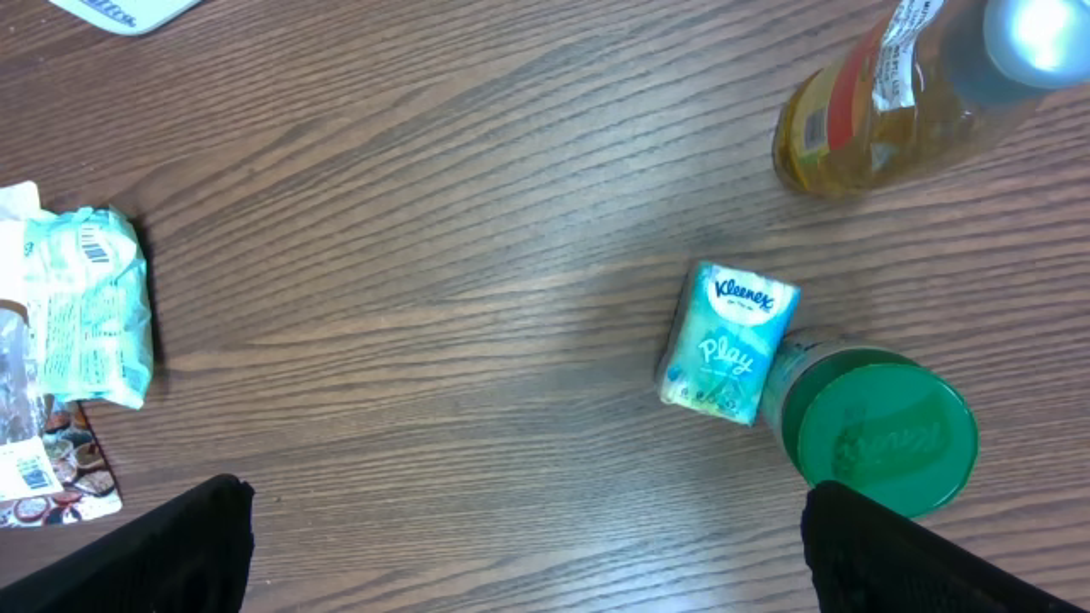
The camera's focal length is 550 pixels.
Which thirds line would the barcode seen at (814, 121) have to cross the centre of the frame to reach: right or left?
left
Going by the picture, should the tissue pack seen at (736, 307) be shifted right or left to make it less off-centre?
left
